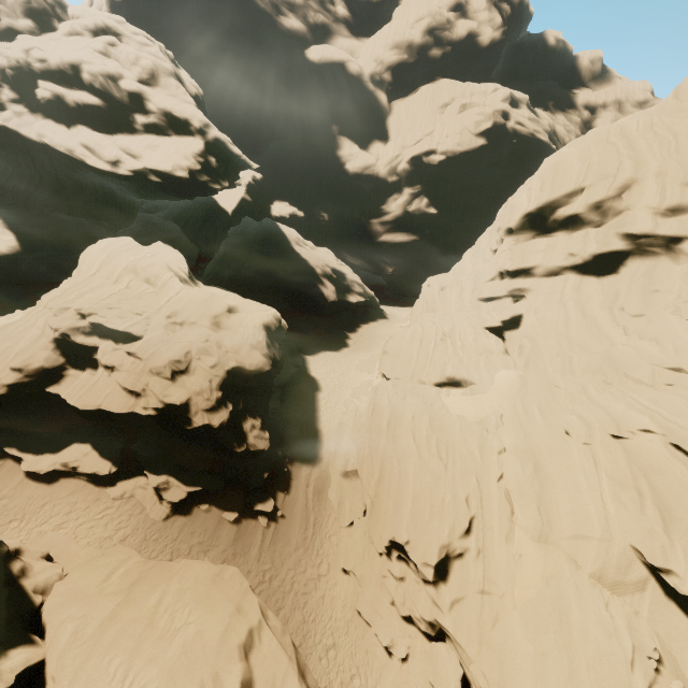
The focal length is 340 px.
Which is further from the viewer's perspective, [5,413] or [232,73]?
[232,73]

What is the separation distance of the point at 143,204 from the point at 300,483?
36.1 meters

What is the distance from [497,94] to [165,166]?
211ft

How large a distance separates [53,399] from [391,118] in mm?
77570

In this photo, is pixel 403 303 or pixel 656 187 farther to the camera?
pixel 403 303

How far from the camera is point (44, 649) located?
895cm

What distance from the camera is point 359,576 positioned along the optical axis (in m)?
16.4

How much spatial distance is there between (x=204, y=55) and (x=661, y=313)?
87.9 m

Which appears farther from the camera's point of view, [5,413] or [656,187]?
[656,187]

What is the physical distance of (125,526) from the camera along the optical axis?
15062mm

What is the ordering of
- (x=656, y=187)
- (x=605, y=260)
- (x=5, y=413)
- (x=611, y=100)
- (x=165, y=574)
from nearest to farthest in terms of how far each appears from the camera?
(x=165, y=574) < (x=5, y=413) < (x=656, y=187) < (x=605, y=260) < (x=611, y=100)

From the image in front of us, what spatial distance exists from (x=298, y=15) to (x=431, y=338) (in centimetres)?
8650

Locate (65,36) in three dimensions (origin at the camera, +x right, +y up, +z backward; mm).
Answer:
(-28535, 31504, -35188)

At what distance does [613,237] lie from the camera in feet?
81.0

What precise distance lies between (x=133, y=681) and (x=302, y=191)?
235ft

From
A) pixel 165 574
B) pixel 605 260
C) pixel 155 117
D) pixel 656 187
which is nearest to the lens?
pixel 165 574

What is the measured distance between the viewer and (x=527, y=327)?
94.5ft

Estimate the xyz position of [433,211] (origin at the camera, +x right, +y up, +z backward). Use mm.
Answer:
(17254, 25520, -66125)

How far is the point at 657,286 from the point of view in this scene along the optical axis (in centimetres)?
2277

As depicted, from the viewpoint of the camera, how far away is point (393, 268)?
69.8 meters

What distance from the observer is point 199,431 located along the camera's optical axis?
17.2 metres

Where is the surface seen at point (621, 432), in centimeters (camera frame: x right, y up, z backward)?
(1342, -428, -1661)

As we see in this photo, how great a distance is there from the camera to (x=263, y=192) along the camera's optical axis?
64.9m
